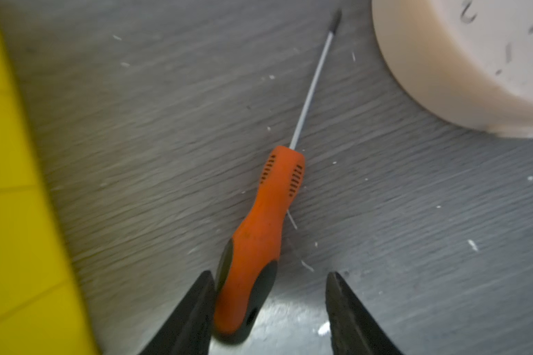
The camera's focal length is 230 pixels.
Operator: Would light from a torch held at the screwdriver @ 268,214 have to travel right or left across the picture to reach the clock @ 455,78?
Robot: Right
Operator: Which way in the image should the clock @ 455,78 be dragged so it ends up nearer the screwdriver @ 268,214, left or right?
Robot: Left
Operator: To crop the clock @ 455,78 out of the photo while keeping the screwdriver @ 268,214, which edge should you trim from: bottom or top?
Robot: Top
